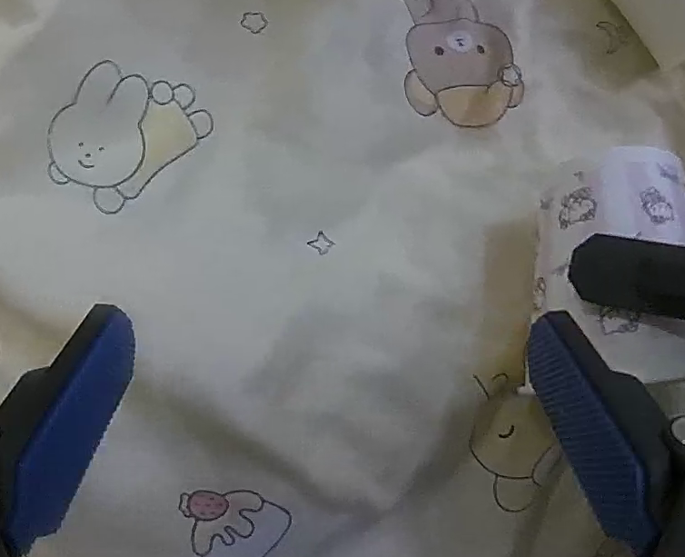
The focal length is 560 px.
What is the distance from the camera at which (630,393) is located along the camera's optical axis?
8.6cm

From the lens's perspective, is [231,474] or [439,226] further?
[439,226]

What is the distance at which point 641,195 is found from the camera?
146mm

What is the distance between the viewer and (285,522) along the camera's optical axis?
144 mm

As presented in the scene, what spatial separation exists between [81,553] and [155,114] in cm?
13.0

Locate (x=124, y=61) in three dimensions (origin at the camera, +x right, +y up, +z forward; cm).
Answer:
(-6.8, 6.4, 15.3)

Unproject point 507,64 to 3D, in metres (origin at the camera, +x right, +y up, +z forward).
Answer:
(0.067, 0.083, 0.204)

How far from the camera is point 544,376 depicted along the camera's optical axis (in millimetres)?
112

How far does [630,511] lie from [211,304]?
0.375 ft

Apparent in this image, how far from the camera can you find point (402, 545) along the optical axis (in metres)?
0.170

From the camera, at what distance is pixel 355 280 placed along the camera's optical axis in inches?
6.73

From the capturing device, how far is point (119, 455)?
5.18 inches

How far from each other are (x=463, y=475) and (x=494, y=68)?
15.2 cm

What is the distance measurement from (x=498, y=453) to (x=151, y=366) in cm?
11.6

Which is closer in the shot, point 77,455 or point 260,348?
point 77,455

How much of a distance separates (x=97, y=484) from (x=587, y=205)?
0.508 ft

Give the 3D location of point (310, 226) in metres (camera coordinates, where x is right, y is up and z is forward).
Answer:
(-0.010, 0.017, 0.180)

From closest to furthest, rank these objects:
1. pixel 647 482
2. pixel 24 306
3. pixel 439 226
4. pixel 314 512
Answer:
pixel 647 482 → pixel 24 306 → pixel 314 512 → pixel 439 226

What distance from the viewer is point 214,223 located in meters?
0.165

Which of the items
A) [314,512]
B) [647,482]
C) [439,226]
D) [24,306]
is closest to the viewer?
[647,482]

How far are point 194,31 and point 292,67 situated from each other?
0.037 m

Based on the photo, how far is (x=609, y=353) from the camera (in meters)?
0.136

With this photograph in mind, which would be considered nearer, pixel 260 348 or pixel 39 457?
pixel 39 457
